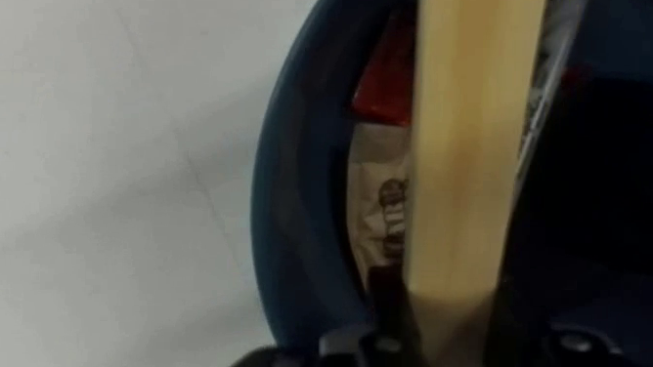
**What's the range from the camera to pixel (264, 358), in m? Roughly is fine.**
Roughly 0.12m from the viewpoint.

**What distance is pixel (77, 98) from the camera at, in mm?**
Close to 210mm.

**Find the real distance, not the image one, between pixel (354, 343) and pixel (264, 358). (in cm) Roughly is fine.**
Around 2cm, point to point.

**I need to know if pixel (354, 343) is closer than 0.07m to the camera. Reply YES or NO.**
NO

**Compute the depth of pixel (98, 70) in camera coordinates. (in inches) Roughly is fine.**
It's 8in away.

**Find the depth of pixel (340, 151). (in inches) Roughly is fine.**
9in, roughly.

